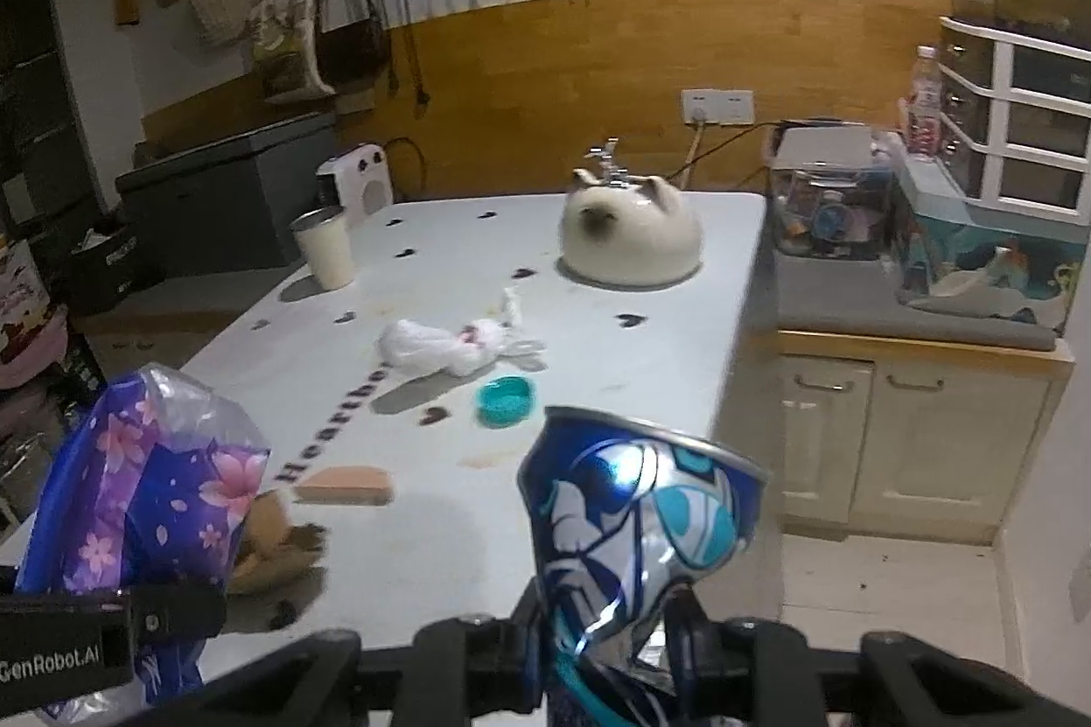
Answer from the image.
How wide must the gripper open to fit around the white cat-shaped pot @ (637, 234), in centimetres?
Roughly 16.7 cm
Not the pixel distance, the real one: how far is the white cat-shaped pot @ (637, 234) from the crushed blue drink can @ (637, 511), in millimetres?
Roughly 627 mm
